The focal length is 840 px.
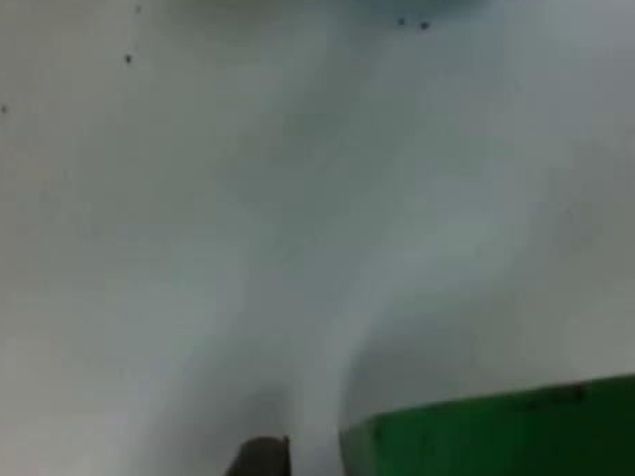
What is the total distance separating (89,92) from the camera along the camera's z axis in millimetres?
168

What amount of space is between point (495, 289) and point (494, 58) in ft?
0.162

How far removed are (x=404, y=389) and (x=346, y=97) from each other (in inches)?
2.36

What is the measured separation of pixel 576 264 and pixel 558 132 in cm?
2.8

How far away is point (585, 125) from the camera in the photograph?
17.5 cm

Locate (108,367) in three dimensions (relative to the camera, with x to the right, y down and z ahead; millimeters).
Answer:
(-38, 24, 154)

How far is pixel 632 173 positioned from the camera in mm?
173

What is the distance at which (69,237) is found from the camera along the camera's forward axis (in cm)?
16.0

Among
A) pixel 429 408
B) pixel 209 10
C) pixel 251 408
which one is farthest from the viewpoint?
pixel 209 10

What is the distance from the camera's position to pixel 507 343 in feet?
0.527

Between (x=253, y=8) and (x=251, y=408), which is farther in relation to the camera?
(x=253, y=8)

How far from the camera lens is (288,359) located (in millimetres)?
157

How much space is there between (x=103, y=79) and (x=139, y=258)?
37 millimetres

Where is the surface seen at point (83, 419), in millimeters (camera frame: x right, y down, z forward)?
(-42, 33, 151)

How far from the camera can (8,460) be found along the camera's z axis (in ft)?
0.485

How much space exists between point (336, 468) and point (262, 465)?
0.167 ft

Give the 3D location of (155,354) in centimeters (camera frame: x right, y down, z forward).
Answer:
(-3.0, 2.2, 15.5)

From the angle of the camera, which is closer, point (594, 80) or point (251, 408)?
point (251, 408)

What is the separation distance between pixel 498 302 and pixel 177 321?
0.062 m

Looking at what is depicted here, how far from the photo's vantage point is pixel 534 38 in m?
0.179

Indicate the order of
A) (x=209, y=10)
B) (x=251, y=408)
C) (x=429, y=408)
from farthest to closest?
(x=209, y=10) > (x=251, y=408) > (x=429, y=408)

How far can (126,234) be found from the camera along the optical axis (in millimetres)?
161

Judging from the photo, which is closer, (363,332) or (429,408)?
(429,408)
